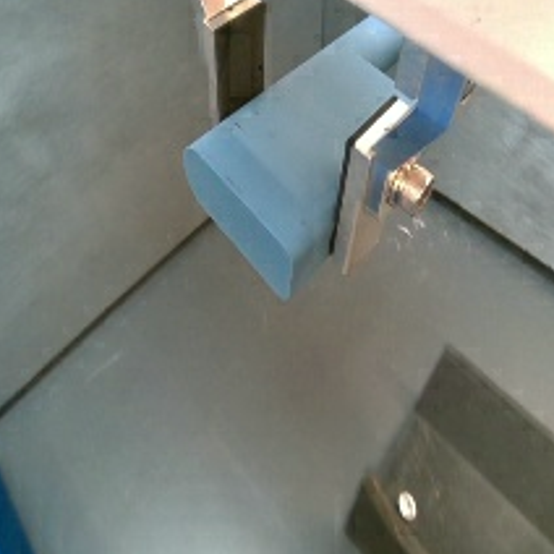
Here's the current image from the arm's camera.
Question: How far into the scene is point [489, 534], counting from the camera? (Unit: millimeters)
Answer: ~243 mm

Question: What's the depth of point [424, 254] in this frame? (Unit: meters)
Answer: ~0.349 m

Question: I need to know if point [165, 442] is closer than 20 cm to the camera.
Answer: Nope

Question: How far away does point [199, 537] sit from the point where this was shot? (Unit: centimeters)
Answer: ~25.0 cm

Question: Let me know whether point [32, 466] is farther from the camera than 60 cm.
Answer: Nope

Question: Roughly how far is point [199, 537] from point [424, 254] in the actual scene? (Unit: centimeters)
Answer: ~23.9 cm

